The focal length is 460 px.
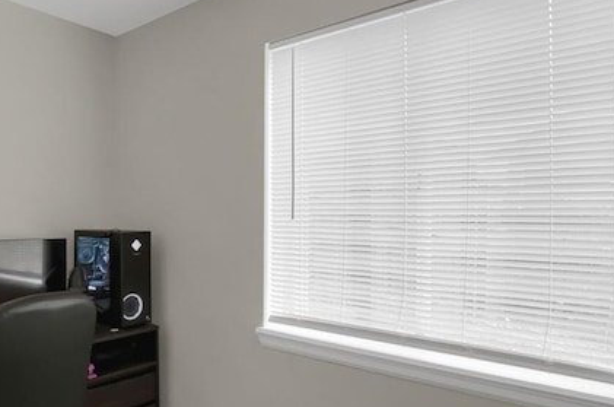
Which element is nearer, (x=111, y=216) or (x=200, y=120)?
(x=200, y=120)

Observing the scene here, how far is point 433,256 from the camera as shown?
1.72 m

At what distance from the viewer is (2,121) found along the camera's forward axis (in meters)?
2.38

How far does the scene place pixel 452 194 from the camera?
169cm

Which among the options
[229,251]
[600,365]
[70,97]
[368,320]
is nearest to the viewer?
[600,365]

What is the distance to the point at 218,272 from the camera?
2.30 meters

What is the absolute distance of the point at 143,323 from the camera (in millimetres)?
2387

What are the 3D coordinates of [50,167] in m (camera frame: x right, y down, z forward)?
(-1.48, -0.21, 2.57)

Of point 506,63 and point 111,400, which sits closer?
point 506,63

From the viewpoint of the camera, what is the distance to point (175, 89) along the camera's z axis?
2.55 meters

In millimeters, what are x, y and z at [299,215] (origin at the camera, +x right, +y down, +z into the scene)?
(-37, 57, 2087)

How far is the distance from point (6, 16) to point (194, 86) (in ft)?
3.52

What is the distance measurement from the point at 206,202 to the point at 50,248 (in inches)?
34.9

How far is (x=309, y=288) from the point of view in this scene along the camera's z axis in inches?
80.2

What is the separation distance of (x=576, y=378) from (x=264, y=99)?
162cm

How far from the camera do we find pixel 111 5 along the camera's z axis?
250cm

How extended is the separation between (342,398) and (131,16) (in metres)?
2.32

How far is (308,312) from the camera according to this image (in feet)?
6.66

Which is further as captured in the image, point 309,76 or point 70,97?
point 70,97

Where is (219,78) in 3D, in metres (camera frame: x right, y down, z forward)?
(-0.44, -0.62, 2.35)

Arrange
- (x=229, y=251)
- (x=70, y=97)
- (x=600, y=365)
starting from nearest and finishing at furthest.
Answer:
(x=600, y=365)
(x=229, y=251)
(x=70, y=97)

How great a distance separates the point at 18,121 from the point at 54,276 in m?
0.87

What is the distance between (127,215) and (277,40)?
55.7 inches
